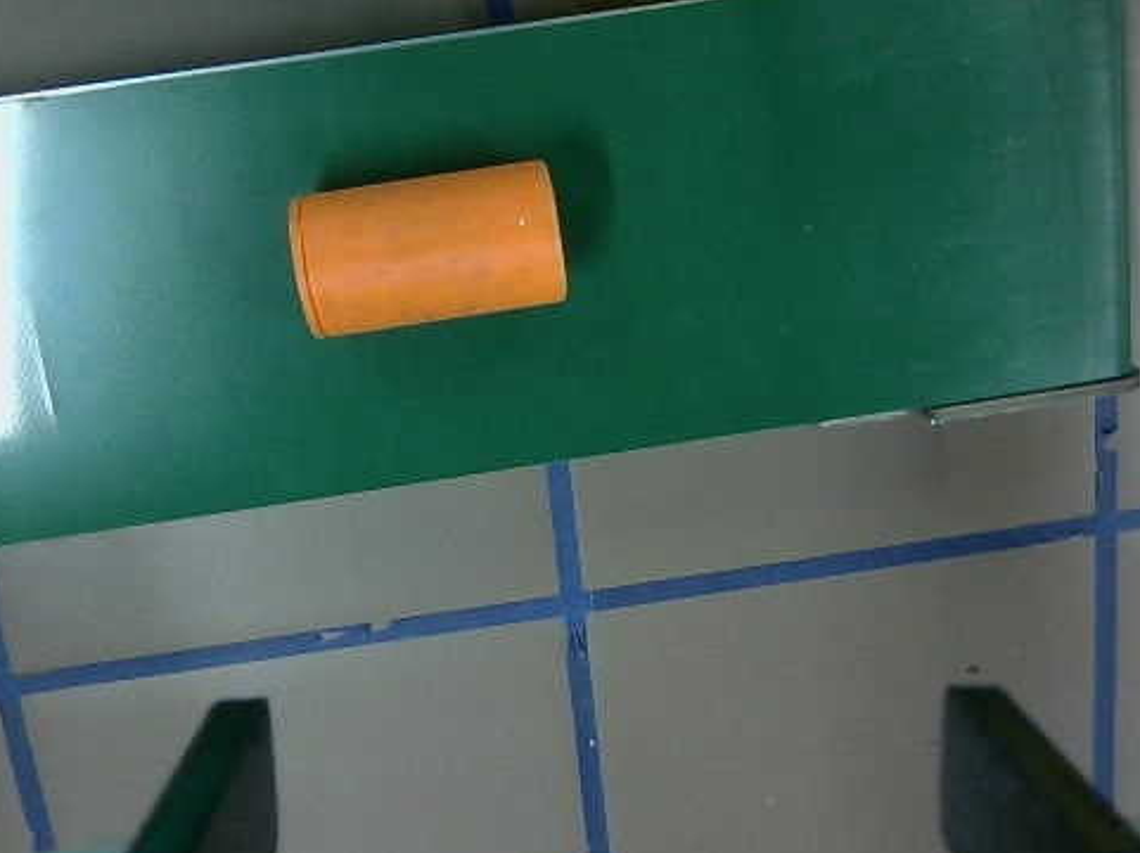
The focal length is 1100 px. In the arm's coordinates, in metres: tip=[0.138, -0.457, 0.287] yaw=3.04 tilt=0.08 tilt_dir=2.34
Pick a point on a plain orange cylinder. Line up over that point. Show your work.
Plain orange cylinder: at (449, 247)
Spot straight below the gripper: (517, 386)
Error right in the image ≈ -0.021 m
Error up in the image ≈ 0.052 m
Image right, in the arm's axes = (cos(yaw), sin(yaw)) = (cos(3.04), sin(3.04)) = (-0.995, 0.101)
Image up, in the arm's axes = (-sin(yaw), cos(yaw)) = (-0.101, -0.995)
Move = error right × image right + error up × image up = -0.021 × (-0.995, 0.101) + 0.052 × (-0.101, -0.995) = (0.016, -0.054) m
Target = tip + move = (0.138, -0.457) + (0.016, -0.054) = (0.154, -0.511) m
Distance to move = √(0.016² + (-0.054)²) = 0.056 m
Lined up already (within 0.02 m)? 0.056 ≥ 0.02, so no
